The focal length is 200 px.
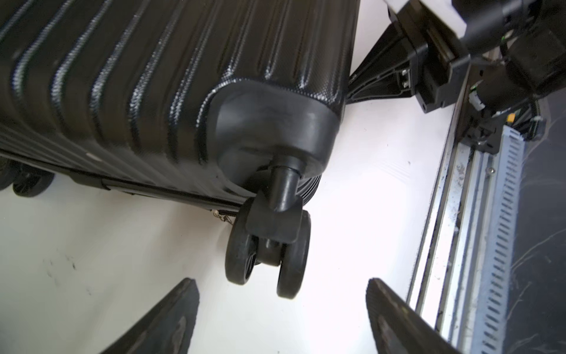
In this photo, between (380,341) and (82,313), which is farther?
(82,313)

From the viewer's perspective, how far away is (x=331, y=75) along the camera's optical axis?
10.3 centimetres

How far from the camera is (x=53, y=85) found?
0.096 meters

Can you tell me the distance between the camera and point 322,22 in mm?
109

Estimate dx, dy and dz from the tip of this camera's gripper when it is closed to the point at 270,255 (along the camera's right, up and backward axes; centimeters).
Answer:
(-0.7, 0.7, -2.1)

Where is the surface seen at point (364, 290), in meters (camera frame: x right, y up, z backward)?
(0.114, -0.149, -0.274)

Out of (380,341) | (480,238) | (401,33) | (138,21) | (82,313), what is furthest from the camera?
(480,238)

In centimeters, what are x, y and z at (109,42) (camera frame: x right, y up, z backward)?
(-8.9, 6.4, -10.2)

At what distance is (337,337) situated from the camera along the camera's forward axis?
10.12 inches

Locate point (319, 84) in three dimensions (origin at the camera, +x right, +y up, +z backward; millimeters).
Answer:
(19, 43, -100)

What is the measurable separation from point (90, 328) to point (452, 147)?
59.0 cm

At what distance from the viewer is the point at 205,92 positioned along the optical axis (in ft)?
0.321

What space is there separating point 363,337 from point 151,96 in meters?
0.333

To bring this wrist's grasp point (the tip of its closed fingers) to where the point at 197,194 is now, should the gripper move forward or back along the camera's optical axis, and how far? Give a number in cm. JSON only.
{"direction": "forward", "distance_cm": 7.9}

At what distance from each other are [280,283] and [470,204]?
37.1 cm

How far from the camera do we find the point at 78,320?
0.247 metres

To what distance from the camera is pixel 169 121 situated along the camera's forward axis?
9.8cm

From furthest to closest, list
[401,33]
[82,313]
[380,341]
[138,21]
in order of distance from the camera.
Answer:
[82,313]
[401,33]
[138,21]
[380,341]

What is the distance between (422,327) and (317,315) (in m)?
0.236

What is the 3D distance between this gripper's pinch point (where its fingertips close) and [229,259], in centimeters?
3.3

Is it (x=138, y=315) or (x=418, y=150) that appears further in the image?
(x=418, y=150)

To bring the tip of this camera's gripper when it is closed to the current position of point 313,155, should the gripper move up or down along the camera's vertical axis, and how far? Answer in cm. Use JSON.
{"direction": "up", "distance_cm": 6.0}

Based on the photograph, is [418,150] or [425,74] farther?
[418,150]

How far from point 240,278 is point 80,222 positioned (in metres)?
0.308

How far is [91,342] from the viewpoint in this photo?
0.241m

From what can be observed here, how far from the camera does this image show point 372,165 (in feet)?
1.070

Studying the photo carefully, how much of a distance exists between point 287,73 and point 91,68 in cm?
9.7
